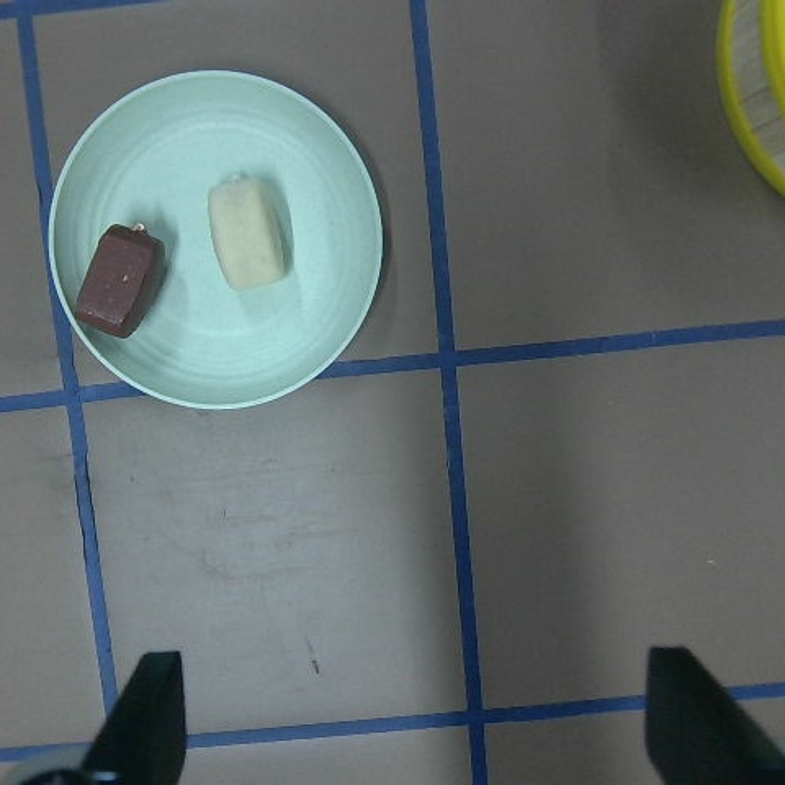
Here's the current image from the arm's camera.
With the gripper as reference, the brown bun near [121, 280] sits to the left.
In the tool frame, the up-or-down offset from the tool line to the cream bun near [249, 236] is 0.119 m up.
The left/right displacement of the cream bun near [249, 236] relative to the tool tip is 0.071 m left.
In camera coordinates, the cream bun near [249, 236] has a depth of 0.433 m.
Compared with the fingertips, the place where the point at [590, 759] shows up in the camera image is lower.
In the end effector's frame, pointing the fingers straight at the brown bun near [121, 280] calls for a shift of 0.144 m left and 0.094 m up.
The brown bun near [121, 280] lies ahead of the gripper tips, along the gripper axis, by 0.286 m.
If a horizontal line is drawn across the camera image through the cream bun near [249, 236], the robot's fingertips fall below it.
